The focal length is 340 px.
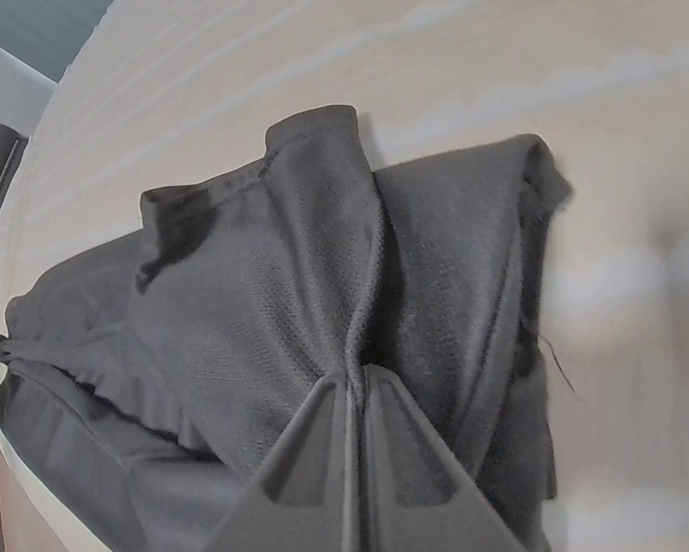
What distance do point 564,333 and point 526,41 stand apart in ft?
0.40

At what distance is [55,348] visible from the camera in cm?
25.2

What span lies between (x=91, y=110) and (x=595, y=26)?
0.65 meters

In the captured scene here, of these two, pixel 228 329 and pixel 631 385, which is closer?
pixel 631 385

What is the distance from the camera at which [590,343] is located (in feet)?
0.31

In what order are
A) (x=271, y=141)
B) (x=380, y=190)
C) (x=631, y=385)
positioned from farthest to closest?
(x=271, y=141), (x=380, y=190), (x=631, y=385)

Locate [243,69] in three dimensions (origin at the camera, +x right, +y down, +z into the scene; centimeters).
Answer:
(-7.8, -15.1, 22.0)

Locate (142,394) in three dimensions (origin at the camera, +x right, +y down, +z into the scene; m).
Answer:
(-0.116, 0.073, 0.184)

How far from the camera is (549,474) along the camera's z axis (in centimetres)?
9.0

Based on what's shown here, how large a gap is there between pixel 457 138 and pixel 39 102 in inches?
111.24

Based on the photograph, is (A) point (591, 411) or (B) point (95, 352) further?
(B) point (95, 352)

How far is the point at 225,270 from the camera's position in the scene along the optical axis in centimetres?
15.3

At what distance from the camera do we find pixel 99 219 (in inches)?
11.25

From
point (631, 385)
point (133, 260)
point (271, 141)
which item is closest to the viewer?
point (631, 385)

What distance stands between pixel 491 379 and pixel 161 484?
157 millimetres

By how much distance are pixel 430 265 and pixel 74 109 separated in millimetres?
776

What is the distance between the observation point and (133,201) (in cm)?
25.4

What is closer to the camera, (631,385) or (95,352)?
(631,385)

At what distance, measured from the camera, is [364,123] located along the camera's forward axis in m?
0.15

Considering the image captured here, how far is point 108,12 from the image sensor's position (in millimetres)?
882

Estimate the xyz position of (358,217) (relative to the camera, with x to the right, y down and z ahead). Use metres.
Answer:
(0.005, -0.021, 0.124)

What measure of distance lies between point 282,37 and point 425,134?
0.511 ft

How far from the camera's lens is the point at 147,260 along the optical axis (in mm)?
175
